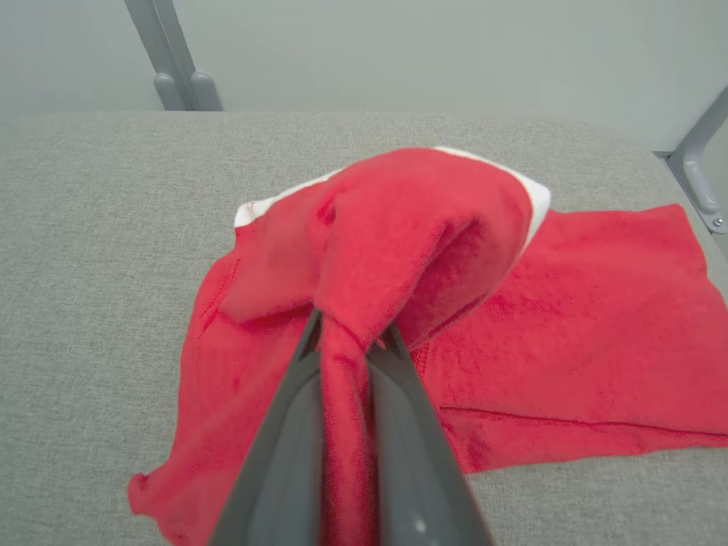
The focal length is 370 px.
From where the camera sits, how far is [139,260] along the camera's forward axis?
0.25 m

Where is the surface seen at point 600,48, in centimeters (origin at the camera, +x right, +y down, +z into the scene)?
(37.7, -35.8, 60.5)

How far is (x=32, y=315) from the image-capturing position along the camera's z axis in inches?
8.80

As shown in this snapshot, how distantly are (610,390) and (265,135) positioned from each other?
1.055ft

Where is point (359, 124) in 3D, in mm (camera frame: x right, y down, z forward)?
(-5, -141, 354)

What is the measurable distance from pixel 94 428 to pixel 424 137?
12.85 inches

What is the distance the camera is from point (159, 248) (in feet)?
0.83

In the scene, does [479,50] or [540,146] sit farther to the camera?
[479,50]

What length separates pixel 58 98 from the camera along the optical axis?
656mm

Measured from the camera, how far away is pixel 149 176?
0.976 feet

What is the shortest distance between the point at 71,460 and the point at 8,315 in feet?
0.37

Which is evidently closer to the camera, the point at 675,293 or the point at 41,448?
the point at 41,448

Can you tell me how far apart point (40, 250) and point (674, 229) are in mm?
436

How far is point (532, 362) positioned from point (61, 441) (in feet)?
0.83

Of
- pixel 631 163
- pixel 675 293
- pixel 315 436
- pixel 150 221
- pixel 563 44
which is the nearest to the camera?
pixel 315 436

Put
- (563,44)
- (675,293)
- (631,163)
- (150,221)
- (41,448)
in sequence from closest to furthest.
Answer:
(41,448), (675,293), (150,221), (631,163), (563,44)

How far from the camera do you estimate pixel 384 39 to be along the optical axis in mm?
593

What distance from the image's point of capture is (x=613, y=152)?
35.3cm

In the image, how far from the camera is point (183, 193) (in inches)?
11.26

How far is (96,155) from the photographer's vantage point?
31.6cm

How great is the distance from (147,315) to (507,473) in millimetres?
226

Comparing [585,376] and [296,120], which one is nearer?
[585,376]

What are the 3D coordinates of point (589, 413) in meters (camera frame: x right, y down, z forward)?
(0.115, 0.072, 0.197)
